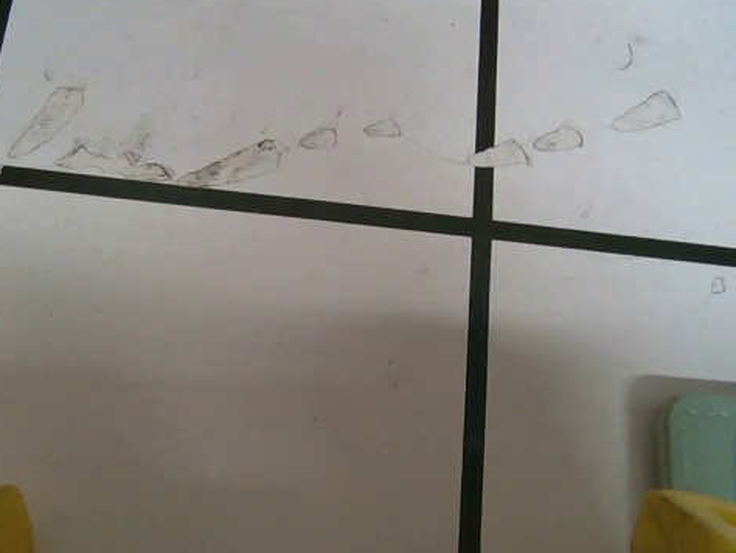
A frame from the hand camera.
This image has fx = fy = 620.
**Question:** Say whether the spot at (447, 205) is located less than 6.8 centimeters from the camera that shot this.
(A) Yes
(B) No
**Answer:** (B) No

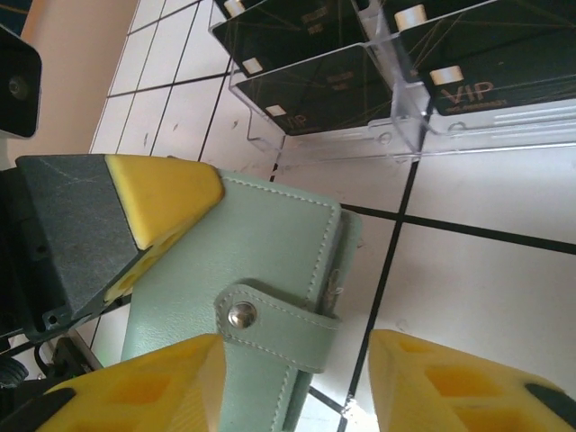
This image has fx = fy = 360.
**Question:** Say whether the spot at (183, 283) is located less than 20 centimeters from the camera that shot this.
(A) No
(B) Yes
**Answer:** (B) Yes

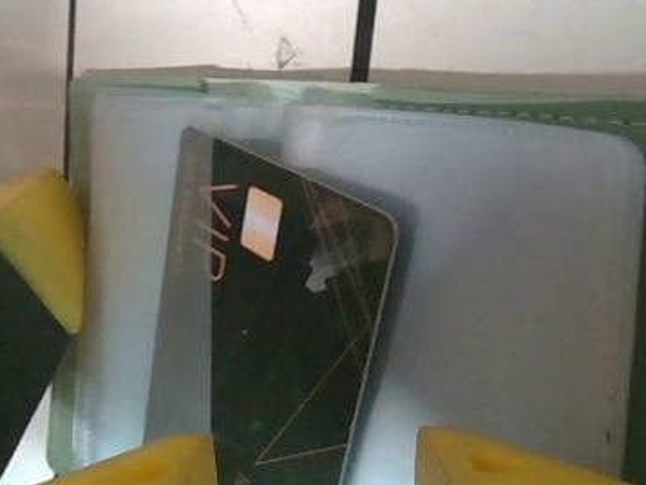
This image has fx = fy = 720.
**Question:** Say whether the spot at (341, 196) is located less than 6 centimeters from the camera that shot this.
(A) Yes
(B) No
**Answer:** (B) No

